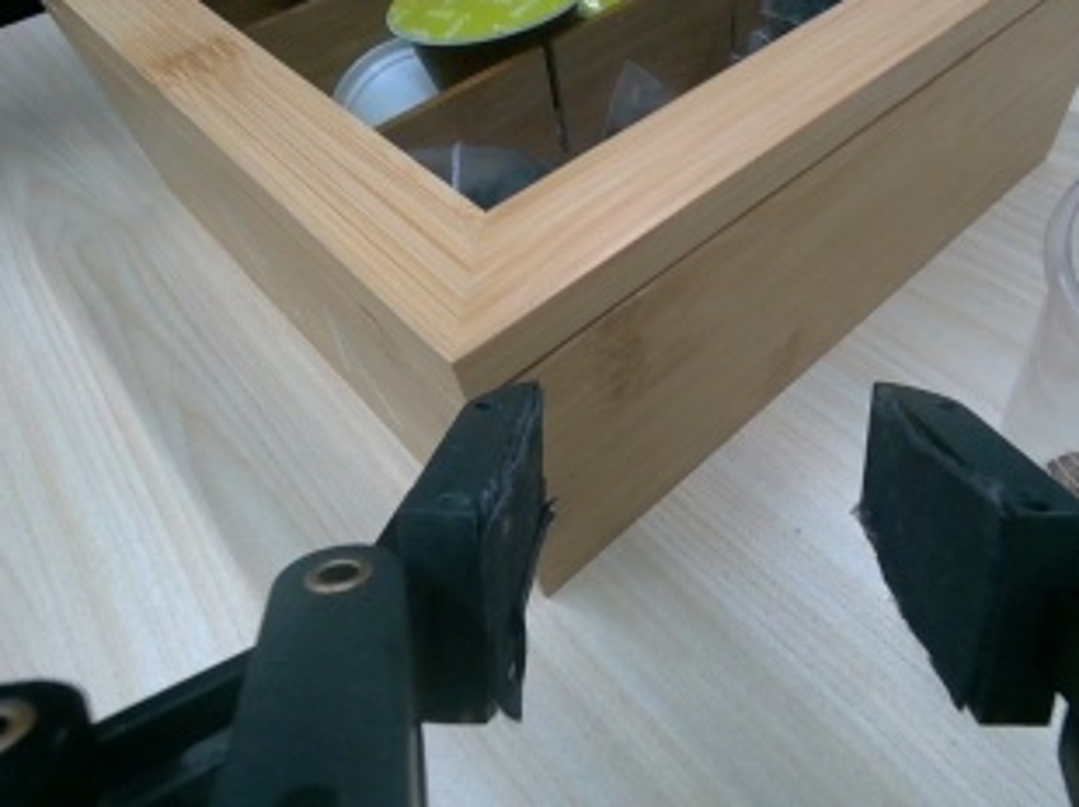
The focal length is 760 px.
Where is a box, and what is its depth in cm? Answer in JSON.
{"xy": [652, 286], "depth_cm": 13.5}
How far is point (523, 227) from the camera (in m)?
0.126
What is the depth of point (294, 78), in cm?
16.1
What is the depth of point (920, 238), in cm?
22.1
